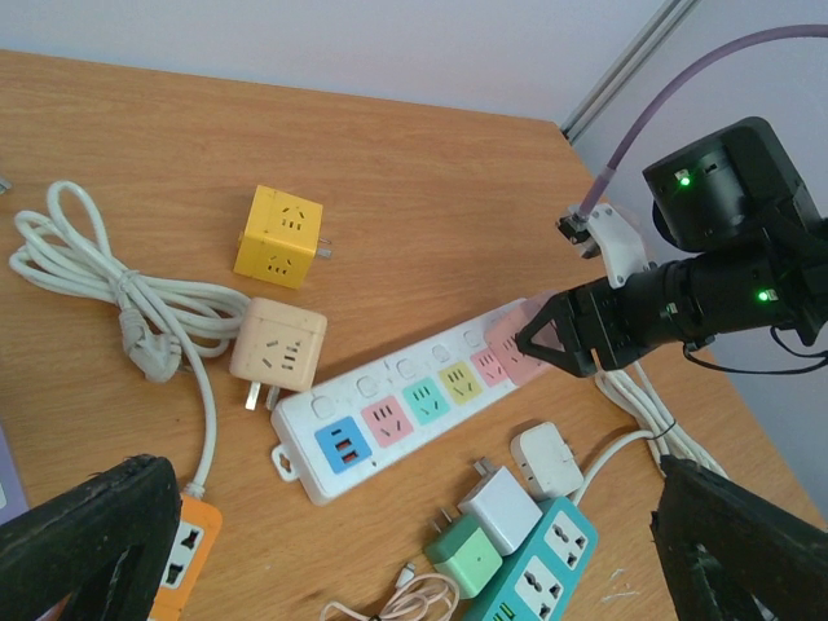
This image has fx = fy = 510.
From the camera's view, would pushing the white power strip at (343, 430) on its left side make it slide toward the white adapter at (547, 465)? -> yes
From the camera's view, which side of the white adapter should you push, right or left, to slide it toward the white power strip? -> right
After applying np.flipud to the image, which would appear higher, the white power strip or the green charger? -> the green charger
